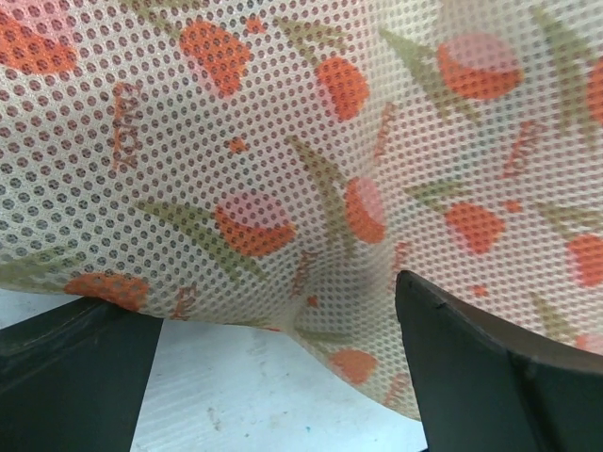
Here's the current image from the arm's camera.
Question: Depth check: which is nearer the camera, the surface at x=214, y=254 or the surface at x=529, y=300?
Answer: surface at x=214, y=254

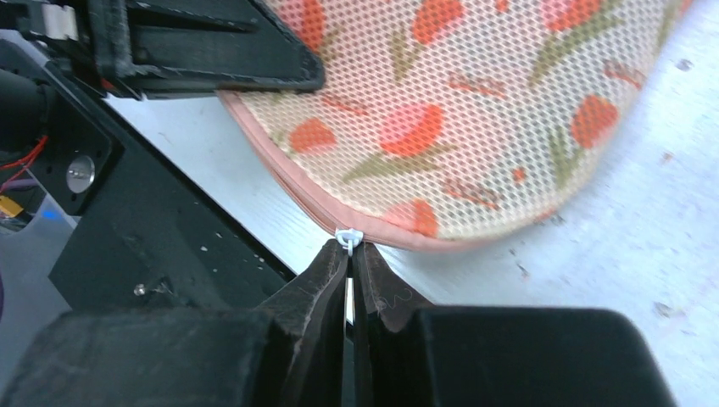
Question: Depth check: which is nearer the camera, the surface at x=54, y=222 or the surface at x=220, y=66?
Answer: surface at x=220, y=66

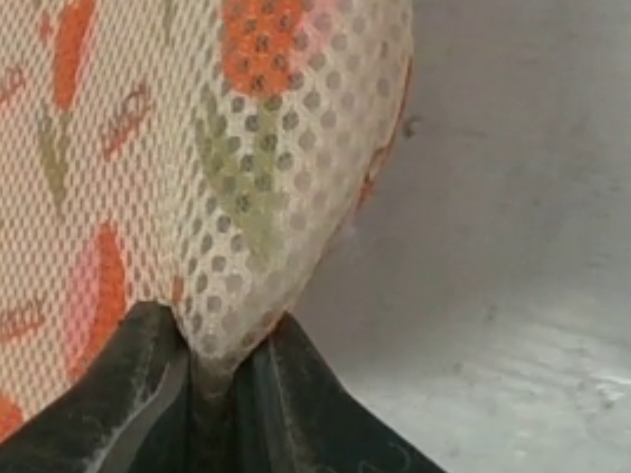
Question: Depth check: which is nearer the camera, the surface at x=606, y=415 or the surface at x=295, y=271?
Answer: surface at x=295, y=271

